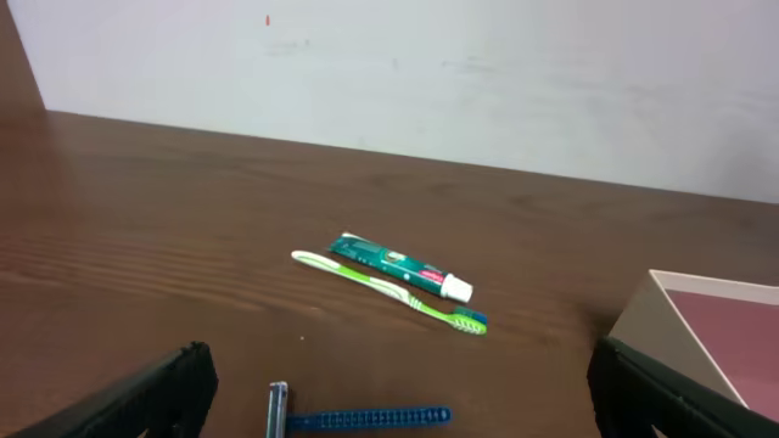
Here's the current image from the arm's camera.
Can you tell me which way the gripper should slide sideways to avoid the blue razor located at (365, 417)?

right

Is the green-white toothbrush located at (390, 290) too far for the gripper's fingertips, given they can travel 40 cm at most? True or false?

False

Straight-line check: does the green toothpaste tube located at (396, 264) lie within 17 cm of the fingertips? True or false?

False

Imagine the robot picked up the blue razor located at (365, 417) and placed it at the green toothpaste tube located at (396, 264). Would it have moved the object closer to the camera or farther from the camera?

farther

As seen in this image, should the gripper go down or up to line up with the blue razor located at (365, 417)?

down

